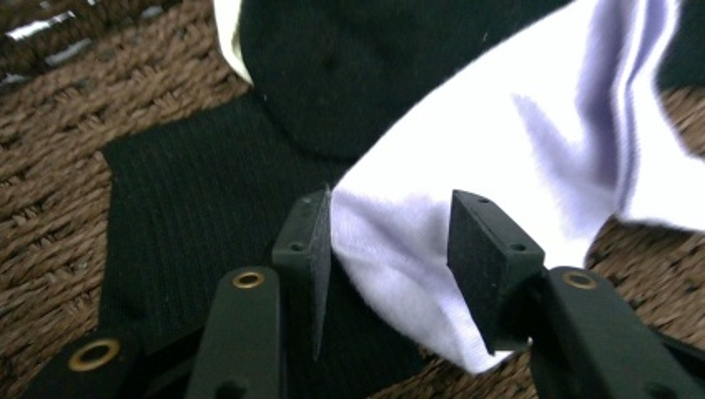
3D dist pixel <466, 35> to pixel <647, 291>: 11.5 cm
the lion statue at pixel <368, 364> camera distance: not found
camera range to the black garment at pixel <182, 206>: 11.3 cm
pixel <532, 78> distance to camera: 11.0 cm
